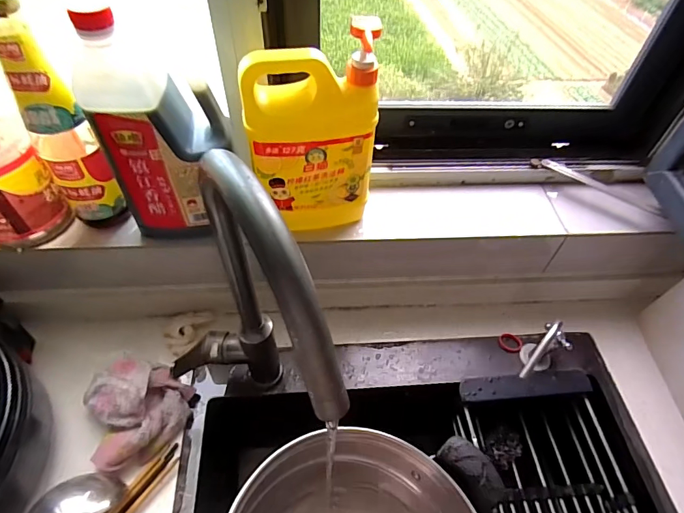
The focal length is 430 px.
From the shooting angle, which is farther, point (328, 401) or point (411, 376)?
point (411, 376)

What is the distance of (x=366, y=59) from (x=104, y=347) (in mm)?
513

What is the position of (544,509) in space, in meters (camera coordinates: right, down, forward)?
(0.271, 0.337, 0.567)

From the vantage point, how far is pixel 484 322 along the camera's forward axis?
661mm

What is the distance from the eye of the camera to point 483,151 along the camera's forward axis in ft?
2.180

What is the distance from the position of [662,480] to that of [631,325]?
0.726ft

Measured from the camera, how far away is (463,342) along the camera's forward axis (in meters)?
0.640

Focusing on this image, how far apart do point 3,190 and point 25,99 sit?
3.95 inches

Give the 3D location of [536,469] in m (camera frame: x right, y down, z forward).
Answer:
(0.276, 0.299, 0.600)

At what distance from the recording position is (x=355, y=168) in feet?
1.654

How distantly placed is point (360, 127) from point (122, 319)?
1.405 ft

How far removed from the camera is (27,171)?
1.556ft

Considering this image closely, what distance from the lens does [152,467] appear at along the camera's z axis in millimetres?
503

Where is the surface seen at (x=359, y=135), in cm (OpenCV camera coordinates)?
(2.0, -13.1, 46.3)

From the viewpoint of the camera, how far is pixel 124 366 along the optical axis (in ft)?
1.775

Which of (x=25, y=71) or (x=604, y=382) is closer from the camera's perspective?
(x=25, y=71)

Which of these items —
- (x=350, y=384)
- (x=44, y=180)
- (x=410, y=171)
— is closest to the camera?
(x=44, y=180)

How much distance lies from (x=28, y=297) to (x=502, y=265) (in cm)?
64.9

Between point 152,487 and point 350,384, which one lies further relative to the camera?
point 350,384

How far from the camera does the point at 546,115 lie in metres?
0.653

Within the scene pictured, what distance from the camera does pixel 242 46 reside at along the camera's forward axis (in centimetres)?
46.4

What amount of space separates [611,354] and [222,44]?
670 mm

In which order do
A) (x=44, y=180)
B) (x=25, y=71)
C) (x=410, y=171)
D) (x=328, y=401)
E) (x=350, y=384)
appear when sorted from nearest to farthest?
(x=328, y=401)
(x=25, y=71)
(x=44, y=180)
(x=350, y=384)
(x=410, y=171)
